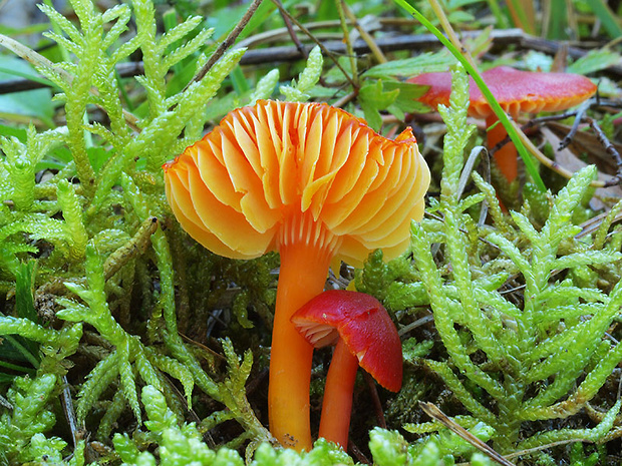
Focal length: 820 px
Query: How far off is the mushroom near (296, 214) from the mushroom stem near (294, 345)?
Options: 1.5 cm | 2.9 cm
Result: 1.5 cm
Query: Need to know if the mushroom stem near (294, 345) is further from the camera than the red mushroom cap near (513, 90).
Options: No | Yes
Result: No
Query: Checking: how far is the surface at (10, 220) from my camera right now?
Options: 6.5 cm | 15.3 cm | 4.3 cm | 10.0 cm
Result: 10.0 cm
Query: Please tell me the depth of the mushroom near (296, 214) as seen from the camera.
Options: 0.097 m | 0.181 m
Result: 0.097 m
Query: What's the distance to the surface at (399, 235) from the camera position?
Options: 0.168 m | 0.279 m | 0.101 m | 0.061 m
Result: 0.101 m
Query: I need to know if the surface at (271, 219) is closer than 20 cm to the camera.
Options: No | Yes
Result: Yes
